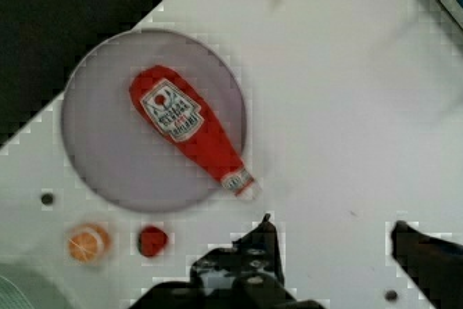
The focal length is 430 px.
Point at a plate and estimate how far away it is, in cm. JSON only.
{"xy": [106, 160], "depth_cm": 56.4}
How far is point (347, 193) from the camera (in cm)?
57.6
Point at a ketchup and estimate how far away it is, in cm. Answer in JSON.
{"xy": [191, 132], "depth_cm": 52.9}
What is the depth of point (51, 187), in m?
0.57
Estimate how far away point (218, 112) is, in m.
0.56
